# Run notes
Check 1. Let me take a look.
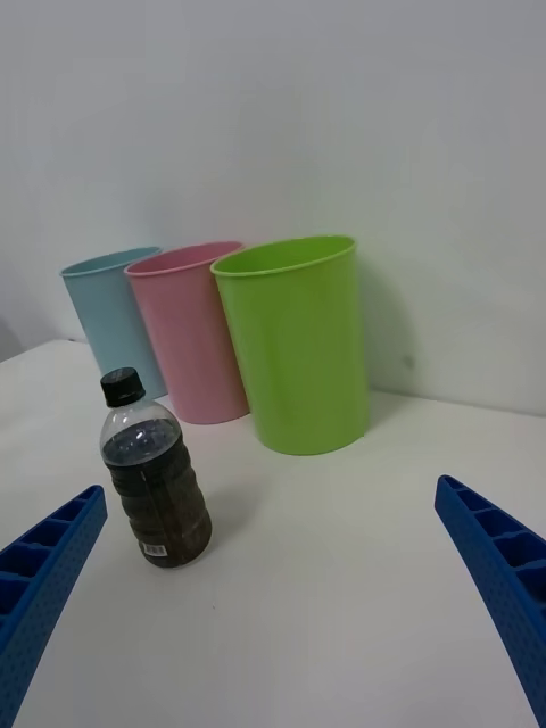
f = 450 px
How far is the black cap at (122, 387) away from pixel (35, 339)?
1.041 m
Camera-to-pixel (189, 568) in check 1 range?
0.401 m
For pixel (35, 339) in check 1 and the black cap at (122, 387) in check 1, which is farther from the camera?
Pixel (35, 339) in check 1
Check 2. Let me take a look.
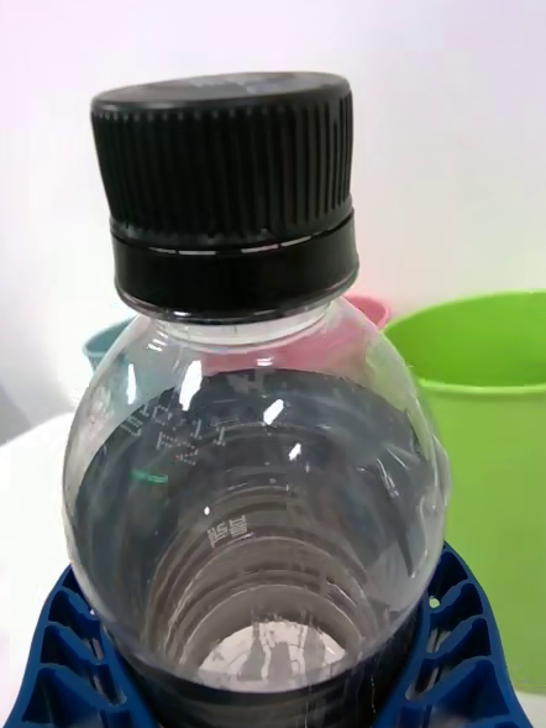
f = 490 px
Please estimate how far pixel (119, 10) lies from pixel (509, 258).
0.453 m
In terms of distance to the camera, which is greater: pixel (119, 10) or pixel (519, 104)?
Pixel (119, 10)
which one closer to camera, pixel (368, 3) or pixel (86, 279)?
Pixel (368, 3)
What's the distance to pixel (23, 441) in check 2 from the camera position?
0.883 m
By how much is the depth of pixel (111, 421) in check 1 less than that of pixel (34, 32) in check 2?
0.209 m
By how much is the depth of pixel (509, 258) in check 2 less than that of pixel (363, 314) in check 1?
0.216 m
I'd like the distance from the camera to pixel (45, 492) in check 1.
0.550 m
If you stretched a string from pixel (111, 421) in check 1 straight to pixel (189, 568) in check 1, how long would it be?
0.154 m
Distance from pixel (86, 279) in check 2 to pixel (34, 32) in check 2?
0.310 m
